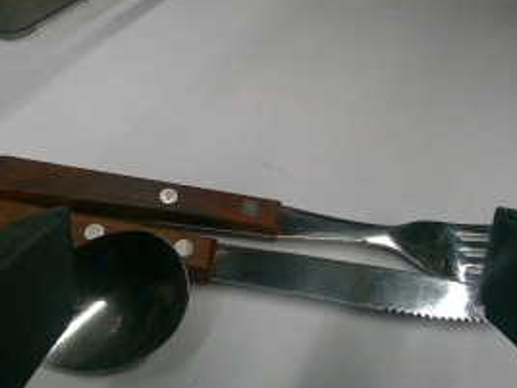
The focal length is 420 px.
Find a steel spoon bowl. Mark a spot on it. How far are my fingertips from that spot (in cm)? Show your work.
Where the fingertips would meet: at (277, 216), depth ≈ 11.2 cm
Steel spoon bowl: at (130, 269), depth ≈ 11.5 cm
Ahead = object depth - fingertip depth = 11.5 - 11.2 = 0.3 cm
Right of the fingertips ≈ -4.0 cm
Down from the fingertips ≈ 1.5 cm
Straight-line distance = √(ahead² + right² + down²) = √(0.3² + (-4.0)² + 1.5²) = 4.3 cm
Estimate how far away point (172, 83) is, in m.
0.184
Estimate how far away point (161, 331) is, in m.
0.109
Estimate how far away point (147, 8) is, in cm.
21.7
